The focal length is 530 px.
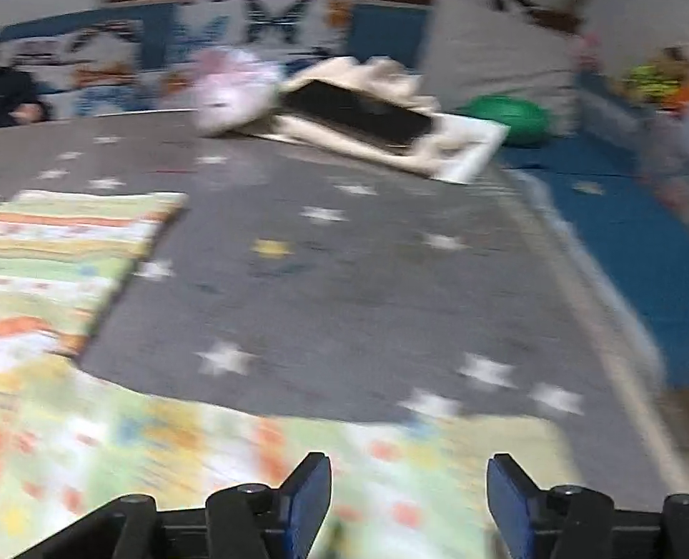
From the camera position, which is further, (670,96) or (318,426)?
(670,96)

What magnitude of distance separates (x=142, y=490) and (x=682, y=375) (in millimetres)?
902

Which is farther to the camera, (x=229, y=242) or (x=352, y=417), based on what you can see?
(x=229, y=242)

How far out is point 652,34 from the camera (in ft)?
5.296

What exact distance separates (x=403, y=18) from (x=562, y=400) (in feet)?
6.084

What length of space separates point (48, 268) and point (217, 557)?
0.969ft

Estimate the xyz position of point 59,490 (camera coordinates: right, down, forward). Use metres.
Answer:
(-0.115, 0.079, 0.177)

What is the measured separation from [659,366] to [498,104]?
110.6 centimetres

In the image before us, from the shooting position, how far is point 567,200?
121.7 centimetres

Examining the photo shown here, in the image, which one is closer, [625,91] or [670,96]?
[670,96]

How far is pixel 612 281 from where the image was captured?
0.922m

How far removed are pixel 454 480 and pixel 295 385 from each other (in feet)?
0.286

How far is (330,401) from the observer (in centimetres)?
23.6

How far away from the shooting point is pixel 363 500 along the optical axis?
7.36 inches

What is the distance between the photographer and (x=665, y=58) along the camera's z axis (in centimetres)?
148.7

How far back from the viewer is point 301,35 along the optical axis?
171.2cm

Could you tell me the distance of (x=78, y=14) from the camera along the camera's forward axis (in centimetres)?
163.0

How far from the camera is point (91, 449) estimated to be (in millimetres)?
196

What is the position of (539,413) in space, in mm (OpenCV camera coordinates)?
(93, 63, 235)

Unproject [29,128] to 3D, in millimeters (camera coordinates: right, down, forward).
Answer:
(-401, -199, 571)

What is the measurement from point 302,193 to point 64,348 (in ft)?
0.759

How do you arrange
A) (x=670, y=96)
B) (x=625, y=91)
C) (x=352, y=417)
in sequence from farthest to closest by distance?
(x=625, y=91) > (x=670, y=96) > (x=352, y=417)

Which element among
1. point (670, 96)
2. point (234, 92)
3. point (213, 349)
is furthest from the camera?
point (670, 96)
